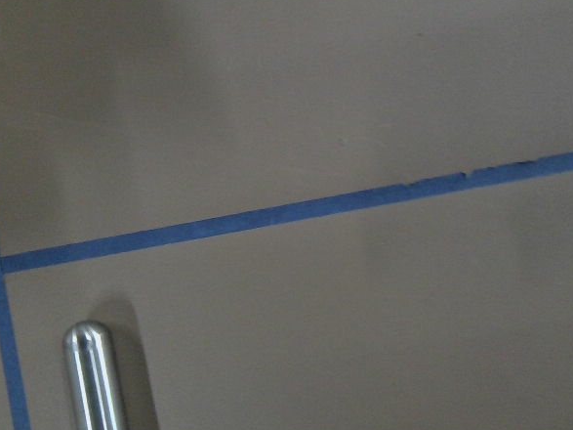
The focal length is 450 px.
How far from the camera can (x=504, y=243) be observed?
0.239m

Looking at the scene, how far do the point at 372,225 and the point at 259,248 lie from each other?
0.062m

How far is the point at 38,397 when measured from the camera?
25.0 cm

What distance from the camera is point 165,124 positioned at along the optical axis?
0.253m

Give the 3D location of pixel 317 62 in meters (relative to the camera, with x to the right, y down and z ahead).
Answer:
(0.017, -0.083, 0.250)

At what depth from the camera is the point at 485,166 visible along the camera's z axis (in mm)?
241

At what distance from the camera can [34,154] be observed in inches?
10.12

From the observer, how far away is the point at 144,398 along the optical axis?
246mm

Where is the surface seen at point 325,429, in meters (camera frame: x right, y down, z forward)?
(0.021, 0.114, 0.239)

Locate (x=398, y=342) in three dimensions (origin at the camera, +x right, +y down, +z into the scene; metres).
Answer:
(0.060, 0.068, 0.240)

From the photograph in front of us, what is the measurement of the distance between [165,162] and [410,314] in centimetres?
15.6

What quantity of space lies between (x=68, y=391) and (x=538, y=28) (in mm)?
321

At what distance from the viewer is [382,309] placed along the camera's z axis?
0.791ft

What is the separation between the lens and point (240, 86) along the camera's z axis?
0.252 metres

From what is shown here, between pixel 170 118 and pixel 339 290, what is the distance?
0.435 ft

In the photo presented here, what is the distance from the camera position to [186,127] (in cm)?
25.3

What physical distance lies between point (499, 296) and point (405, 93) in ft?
0.390

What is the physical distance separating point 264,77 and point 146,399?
187 mm
